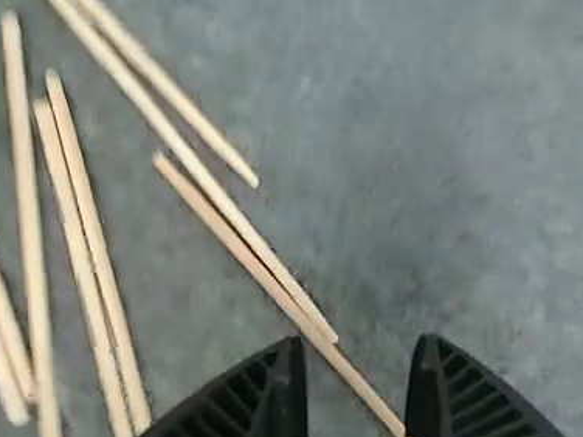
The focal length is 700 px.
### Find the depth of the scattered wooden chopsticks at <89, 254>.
Roughly 26.8 centimetres

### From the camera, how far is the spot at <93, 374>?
Roughly 26.4 centimetres

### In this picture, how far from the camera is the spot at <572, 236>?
Roughly 38.6 centimetres

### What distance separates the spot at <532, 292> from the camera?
Roughly 36.8 centimetres

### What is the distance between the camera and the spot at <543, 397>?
Roughly 36.6 centimetres

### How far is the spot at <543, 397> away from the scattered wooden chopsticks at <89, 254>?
Roughly 24.6 centimetres

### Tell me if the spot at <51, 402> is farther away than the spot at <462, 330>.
No

